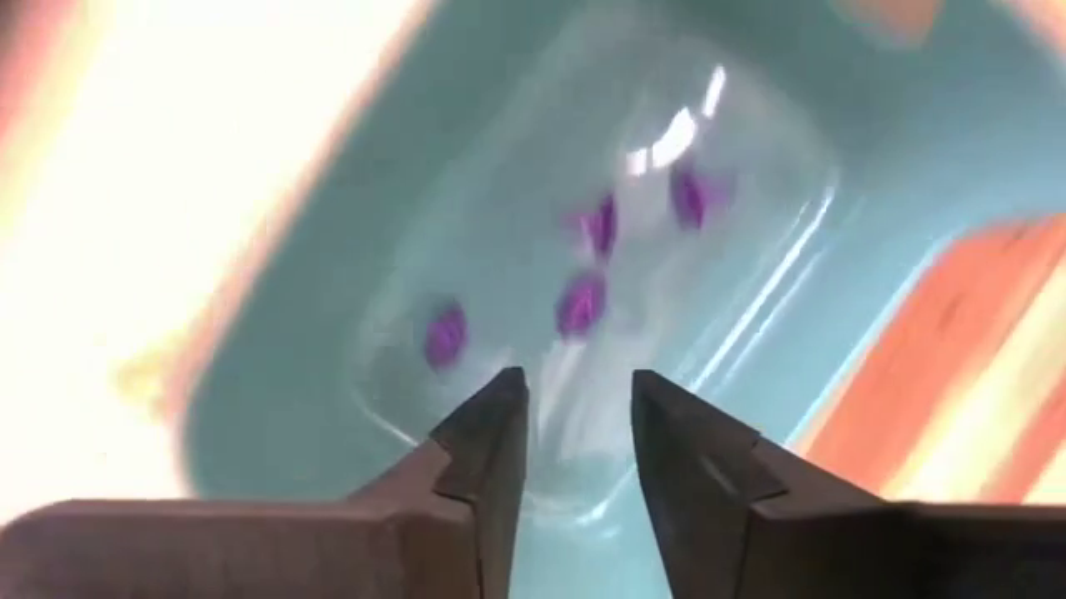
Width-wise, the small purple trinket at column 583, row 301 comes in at 17mm.
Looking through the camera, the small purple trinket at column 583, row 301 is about 189mm away.
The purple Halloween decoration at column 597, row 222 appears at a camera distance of 186mm.
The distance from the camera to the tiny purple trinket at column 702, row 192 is 185mm.
